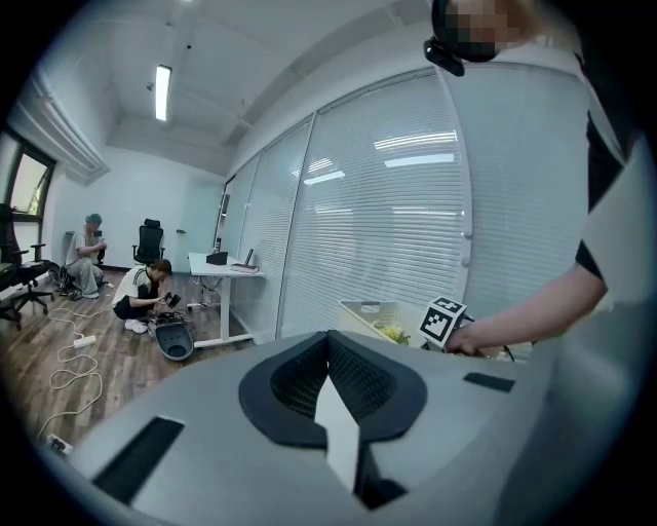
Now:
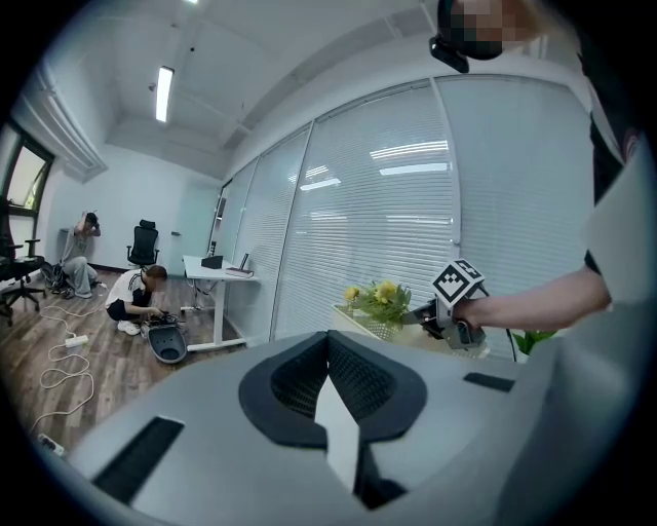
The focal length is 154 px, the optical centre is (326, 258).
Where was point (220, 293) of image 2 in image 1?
[225, 289]
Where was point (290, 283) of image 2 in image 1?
[295, 278]
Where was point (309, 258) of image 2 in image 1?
[314, 252]
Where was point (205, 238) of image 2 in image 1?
[210, 235]
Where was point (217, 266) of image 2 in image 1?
[222, 262]
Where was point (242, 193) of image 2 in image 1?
[246, 189]
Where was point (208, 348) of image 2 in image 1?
[215, 344]
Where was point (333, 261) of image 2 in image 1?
[338, 255]
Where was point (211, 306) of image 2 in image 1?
[218, 302]
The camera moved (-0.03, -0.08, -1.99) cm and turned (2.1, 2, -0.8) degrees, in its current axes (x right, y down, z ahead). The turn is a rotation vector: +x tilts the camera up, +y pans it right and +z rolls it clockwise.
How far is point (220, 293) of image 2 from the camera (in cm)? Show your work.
Same point in image 1: (225, 289)
Lens distortion: too large to triangulate
Depth ≈ 119.2 cm
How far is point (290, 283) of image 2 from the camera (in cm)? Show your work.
Same point in image 1: (295, 278)
Lens distortion: small
Corrected for the turn = (295, 278) rotated by (-2.1, -2, 0.8) degrees = (289, 283)
Shift in x = 289 − 290 = -1 px, too small to triangulate
Depth ≈ 110.9 cm
